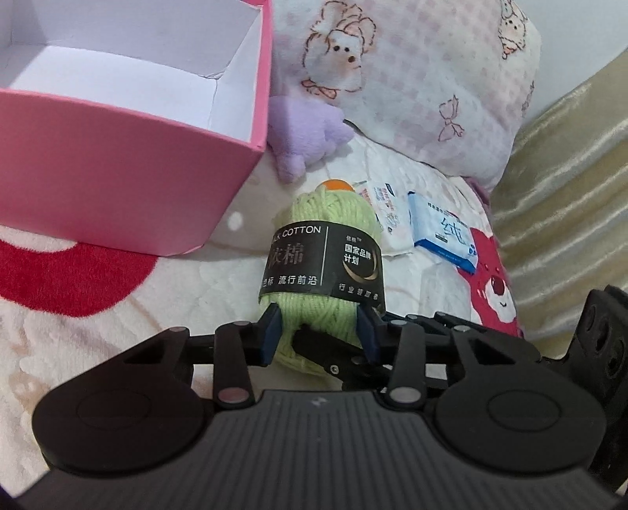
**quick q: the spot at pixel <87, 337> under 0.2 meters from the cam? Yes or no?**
yes

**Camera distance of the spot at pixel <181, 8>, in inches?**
6.9

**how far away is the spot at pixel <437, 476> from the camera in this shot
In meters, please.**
0.035

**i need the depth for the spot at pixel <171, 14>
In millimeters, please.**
179

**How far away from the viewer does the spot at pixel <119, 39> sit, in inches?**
7.3

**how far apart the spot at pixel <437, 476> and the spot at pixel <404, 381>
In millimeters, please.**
30

